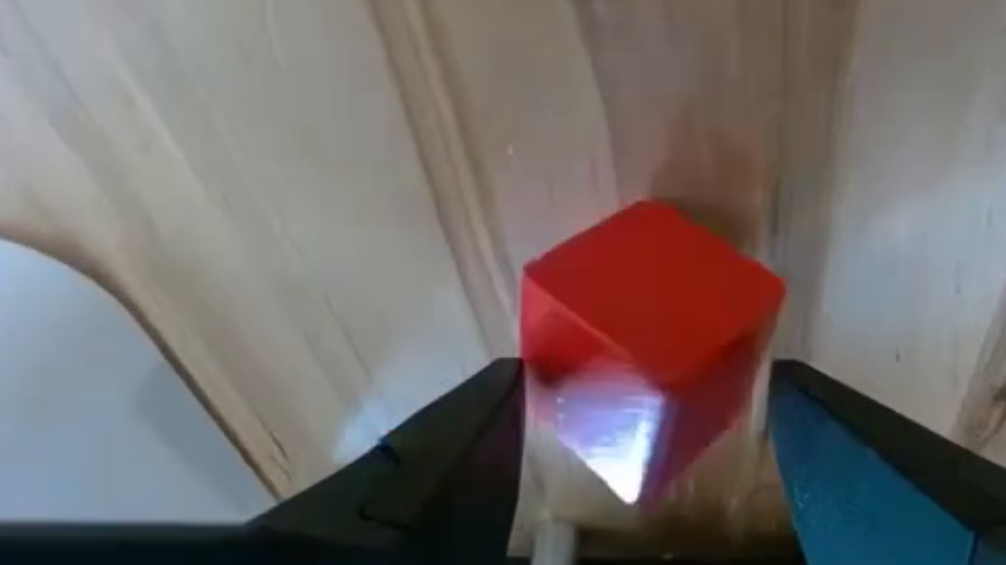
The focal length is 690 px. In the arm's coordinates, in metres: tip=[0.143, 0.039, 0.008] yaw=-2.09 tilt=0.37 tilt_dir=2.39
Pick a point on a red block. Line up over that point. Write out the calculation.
Red block: at (651, 345)
Where the gripper would land: (659, 394)
Offset right in the image ~ -0.002 m
Offset up in the image ~ 0.020 m
Image right, in the arm's axes = (cos(yaw), sin(yaw)) = (cos(-2.09), sin(-2.09)) = (-0.496, -0.868)
Image up, in the arm's axes = (-sin(yaw), cos(yaw)) = (0.868, -0.496)
Move = offset right * image right + offset up * image up = -0.002 * (-0.496, -0.868) + 0.020 * (0.868, -0.496) = (0.018, -0.008) m
Target = tip + move = (0.143, 0.039) + (0.018, -0.008) = (0.161, 0.031) m
Distance to move = sqrt(0.018**2 + (-0.008)**2) = 0.01970 m
Lined up to begin with (within 0.02 m)? 0.01970 < 0.02, so yes
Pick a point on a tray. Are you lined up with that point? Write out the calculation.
Tray: at (41, 375)
Where the gripper would land: (659, 394)
Offset right in the image ~ -0.115 m
Offset up in the image ~ -0.010 m (measured in the arm's xy plane; from this camera angle, the point appears above the landing spot)
Image right, in the arm's axes = (cos(yaw), sin(yaw)) = (cos(-2.09), sin(-2.09)) = (-0.496, -0.868)
Image up, in the arm's axes = (-sin(yaw), cos(yaw)) = (0.868, -0.496)
Move = offset right * image right + offset up * image up = -0.115 * (-0.496, -0.868) + (-0.010) * (0.868, -0.496) = (0.048, 0.105) m
Target = tip + move = (0.143, 0.039) + (0.048, 0.105) = (0.191, 0.144) m
Distance to move = sqrt(0.048**2 + 0.105**2) = 0.115 m
Lined up (within 0.02 m)? 0.115 >= 0.02, so no
